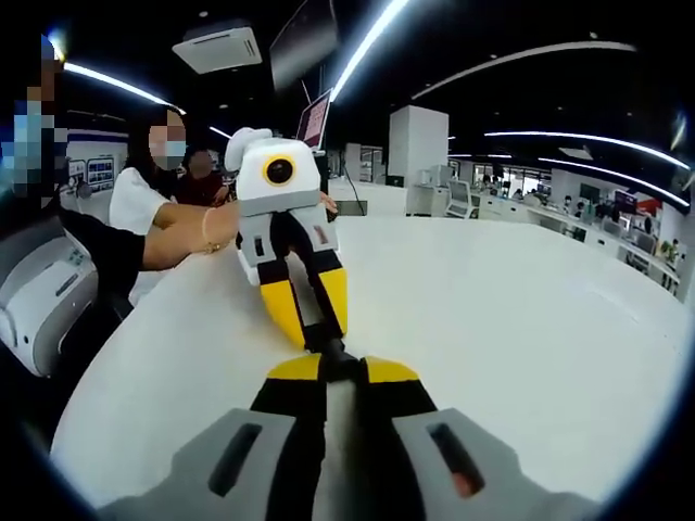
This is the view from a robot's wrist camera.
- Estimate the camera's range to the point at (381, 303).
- 0.2 m
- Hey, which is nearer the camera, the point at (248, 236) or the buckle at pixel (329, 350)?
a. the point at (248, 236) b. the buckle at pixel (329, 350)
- b. the buckle at pixel (329, 350)
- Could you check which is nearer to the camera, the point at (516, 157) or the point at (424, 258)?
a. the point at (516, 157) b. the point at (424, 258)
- b. the point at (424, 258)
